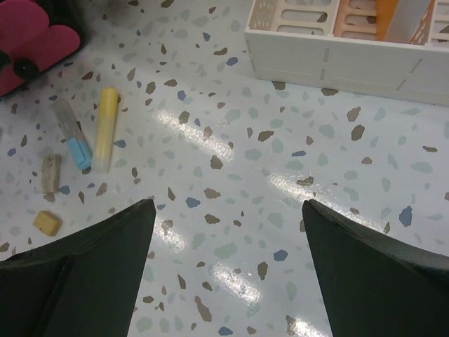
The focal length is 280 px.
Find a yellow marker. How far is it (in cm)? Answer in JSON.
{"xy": [105, 128], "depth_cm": 37.2}
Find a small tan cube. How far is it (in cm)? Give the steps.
Position in the image: (47, 222)
Edges: (41, 232), (53, 214)
Size in pixels = sqrt((53 - 41)^2 + (232 - 214)^2) = 22 px
Physical size ≈ 2.7 cm
Distance = focal length * physical size / size in pixels = 280 * 2.7 / 22 = 34.4 cm
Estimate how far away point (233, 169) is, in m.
0.338
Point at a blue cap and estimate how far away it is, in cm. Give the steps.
Position in the image: (79, 154)
Edges: (73, 137), (88, 168)
Size in pixels = sqrt((88 - 73)^2 + (168 - 137)^2) = 34 px
Physical size ≈ 4.8 cm
Distance = focal length * physical size / size in pixels = 280 * 4.8 / 34 = 39.5 cm
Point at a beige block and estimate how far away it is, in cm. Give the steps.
Position in the image: (48, 173)
Edges: (49, 193), (52, 154)
Size in pixels = sqrt((52 - 49)^2 + (193 - 154)^2) = 39 px
Physical size ≈ 5.5 cm
Distance = focal length * physical size / size in pixels = 280 * 5.5 / 39 = 39.5 cm
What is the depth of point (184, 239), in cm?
33.4
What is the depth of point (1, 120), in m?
0.434
